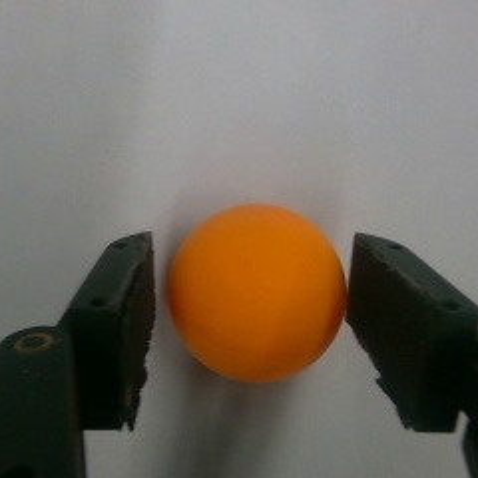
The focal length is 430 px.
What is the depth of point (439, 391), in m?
0.07
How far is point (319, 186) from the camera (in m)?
0.12
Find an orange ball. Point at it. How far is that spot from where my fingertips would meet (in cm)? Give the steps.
Where the fingertips would meet: at (252, 267), depth ≈ 11.4 cm
Orange ball: at (257, 289), depth ≈ 7.9 cm
Ahead = object depth - fingertip depth = 7.9 - 11.4 = -3.5 cm
Right of the fingertips ≈ -0.2 cm
Down from the fingertips ≈ 0.2 cm
Straight-line distance = √(ahead² + right² + down²) = √((-3.5)² + (-0.2)² + 0.2²) = 3.5 cm
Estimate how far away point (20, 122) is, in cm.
12.5
